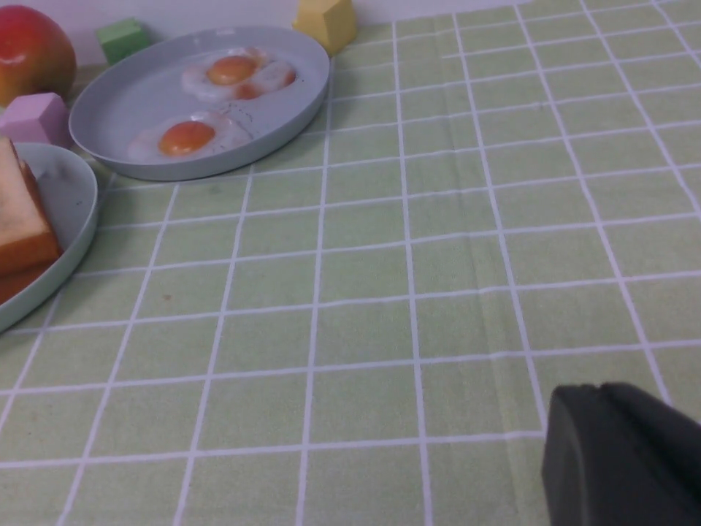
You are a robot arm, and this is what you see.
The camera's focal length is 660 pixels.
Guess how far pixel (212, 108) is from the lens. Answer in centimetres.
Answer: 48.3 cm
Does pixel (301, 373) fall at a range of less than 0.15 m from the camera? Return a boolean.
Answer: False
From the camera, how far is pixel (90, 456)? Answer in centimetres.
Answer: 28.2 cm
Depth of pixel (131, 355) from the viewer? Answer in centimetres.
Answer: 32.2 cm
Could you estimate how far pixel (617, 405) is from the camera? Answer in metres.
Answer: 0.100 m
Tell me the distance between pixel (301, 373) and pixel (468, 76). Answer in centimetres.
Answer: 27.0 cm
